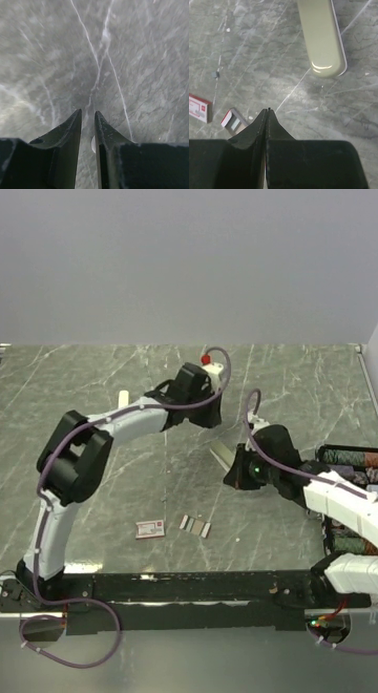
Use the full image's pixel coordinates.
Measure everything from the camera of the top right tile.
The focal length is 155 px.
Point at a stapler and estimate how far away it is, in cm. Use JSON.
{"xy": [323, 39], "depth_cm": 13.3}
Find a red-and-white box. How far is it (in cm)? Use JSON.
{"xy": [197, 107], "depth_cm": 29.3}
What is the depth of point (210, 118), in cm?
29.3
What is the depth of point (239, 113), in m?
0.260
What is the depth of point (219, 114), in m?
0.284
